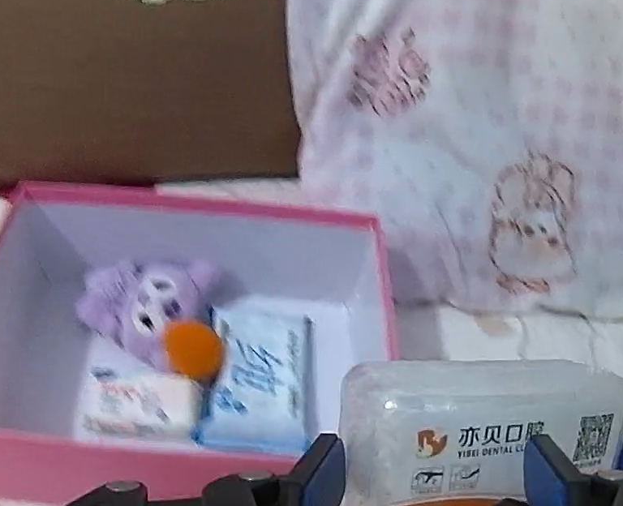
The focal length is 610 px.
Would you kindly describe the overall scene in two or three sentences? An open box with a pink rim and a pale interior holds a purple plush toy, an orange round item and two small packets. A translucent plastic case with printed labelling stands in the foreground near the dark gripper jaws. Behind them are a plain brown surface and a pale pink patterned fabric with cartoon figures.
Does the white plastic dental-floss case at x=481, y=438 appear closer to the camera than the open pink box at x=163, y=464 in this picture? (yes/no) Yes.
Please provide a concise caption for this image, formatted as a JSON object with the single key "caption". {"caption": "A pink-rimmed box holding a plush toy and small packets, beside a translucent plastic case"}
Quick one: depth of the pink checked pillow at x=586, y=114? 19.7 inches.
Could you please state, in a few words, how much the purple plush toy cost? The photo cannot show its price.
